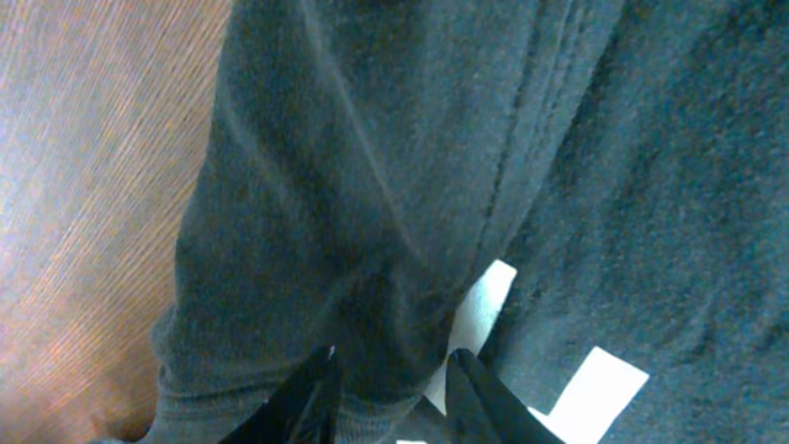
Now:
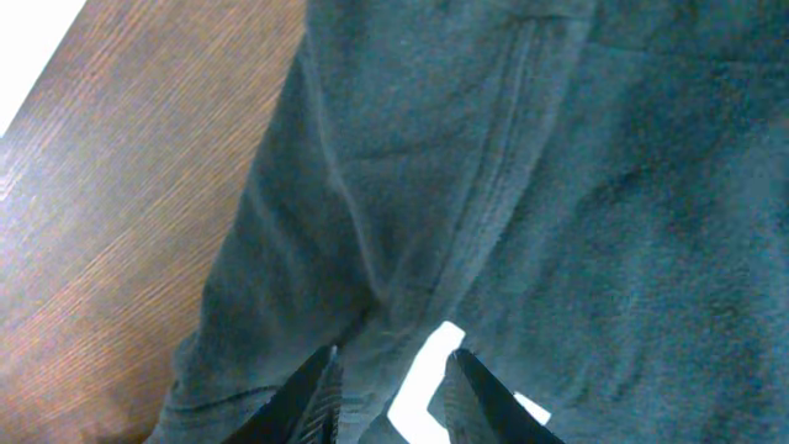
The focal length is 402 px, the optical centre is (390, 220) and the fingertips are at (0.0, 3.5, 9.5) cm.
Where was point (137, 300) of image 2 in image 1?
[119, 269]
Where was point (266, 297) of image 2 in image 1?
[261, 251]
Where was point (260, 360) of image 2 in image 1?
[261, 331]
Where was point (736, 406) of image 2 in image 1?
out of view
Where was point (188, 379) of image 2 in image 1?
[174, 362]
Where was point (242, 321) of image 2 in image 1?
[231, 284]
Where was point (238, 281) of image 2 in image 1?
[220, 234]
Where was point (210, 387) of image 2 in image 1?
[203, 372]
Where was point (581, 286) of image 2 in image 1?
[701, 180]
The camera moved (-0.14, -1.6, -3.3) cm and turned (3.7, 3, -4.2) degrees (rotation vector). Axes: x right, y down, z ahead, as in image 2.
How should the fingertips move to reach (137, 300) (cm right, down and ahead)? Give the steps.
In image 1: (119, 269)
Lens distortion: small
Without the rotation = (119, 269) rotated by (-3.7, -3, 4.2) degrees = (81, 276)
Parallax in x = 81 − 137 = -56 px
Pixels from centre = 81 − 390 = -309 px
Depth = (focal length × move right − pixels from centre × move ahead) / parallax = (402 × (-0.14) − (-309) × (-3.3)) / (-56) = (-56.28 − 1019.7) / (-56) = -1075.98 / (-56) = 19.2 cm
Right of the camera ≈ -12.2 cm
Down from the camera ≈ 3.9 cm
Offset = (right, down, depth) − fingertips = (-12.2, 3.9, 19.2) − (0.0, 3.5, 9.5) = (-12.2, 0.4, 9.7) cm
Is that point where the fingertips would close? no
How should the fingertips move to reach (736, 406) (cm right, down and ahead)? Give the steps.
In image 1: out of view, so can't triangulate
Depth by eye ≈ 9.5 cm
Right of the camera = (x − centre x) × depth / focal length = (736 − 390) × 9.5 / 402 = 8.2 cm
Down from the camera = (y − centre y) × depth / focal length = (406 − 220) × 9.5 / 402 = 4.4 cm
Offset = (right, down, depth) − fingertips = (8.2, 4.4, 9.5) − (0.0, 3.5, 9.5) = (8.2, 0.9, 0.0) cm
Is that point where the fingertips would close? no
